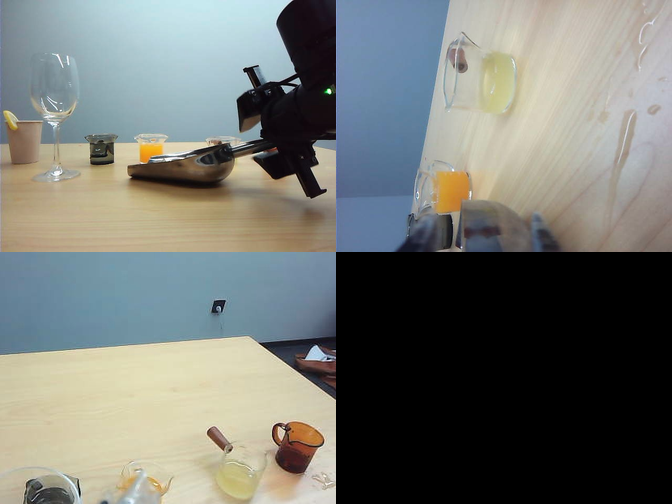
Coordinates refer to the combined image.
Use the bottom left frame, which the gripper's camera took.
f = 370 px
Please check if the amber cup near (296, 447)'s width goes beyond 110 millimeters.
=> No.
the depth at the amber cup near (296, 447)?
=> 560 millimeters.
